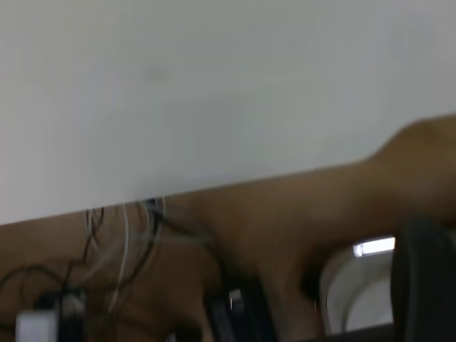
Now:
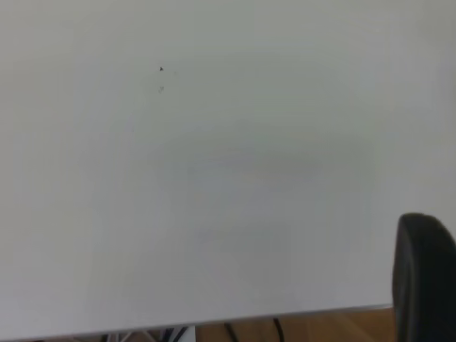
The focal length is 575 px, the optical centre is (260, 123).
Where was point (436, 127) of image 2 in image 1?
out of view
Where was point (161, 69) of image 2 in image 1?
out of view
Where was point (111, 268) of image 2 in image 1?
[75, 151]
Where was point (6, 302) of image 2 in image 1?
out of view
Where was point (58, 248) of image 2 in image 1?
[16, 136]
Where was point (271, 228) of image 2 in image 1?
[233, 98]
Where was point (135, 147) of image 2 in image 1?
[75, 20]
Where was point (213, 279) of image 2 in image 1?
[179, 154]
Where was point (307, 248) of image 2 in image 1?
[270, 115]
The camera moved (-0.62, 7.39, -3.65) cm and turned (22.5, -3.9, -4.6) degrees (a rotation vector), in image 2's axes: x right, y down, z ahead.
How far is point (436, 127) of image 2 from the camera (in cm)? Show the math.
In image 1: out of view, so can't triangulate
Depth ≈ 51.7 cm
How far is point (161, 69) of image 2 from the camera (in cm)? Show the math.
In image 1: out of view, so can't triangulate
Depth ≈ 55.3 cm
